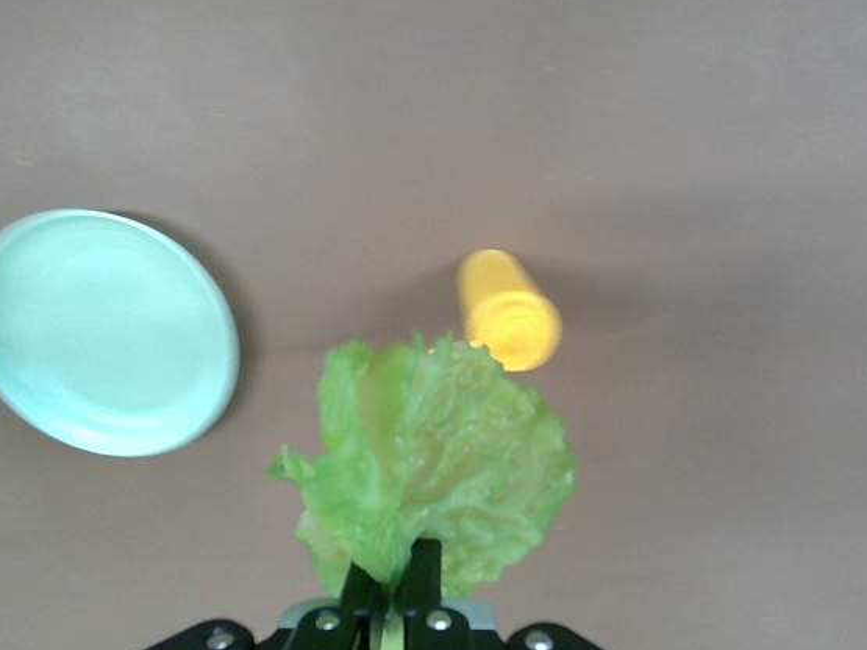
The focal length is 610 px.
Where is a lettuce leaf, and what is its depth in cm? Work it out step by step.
Position in the image: (449, 452)
Edges: (272, 466), (574, 466)
Size in pixels = 574 − 272 = 302 px
Actual size ≈ 8.6 cm
Distance = focal length × actual size / size in pixels = 610 × 8.6 / 302 = 17.4 cm
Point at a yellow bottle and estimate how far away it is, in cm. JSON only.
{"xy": [508, 314], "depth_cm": 33.5}
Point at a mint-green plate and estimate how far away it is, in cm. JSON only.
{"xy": [102, 330], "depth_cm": 48.0}
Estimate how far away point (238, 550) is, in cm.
56.4
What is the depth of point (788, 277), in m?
0.477
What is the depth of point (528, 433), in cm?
17.0
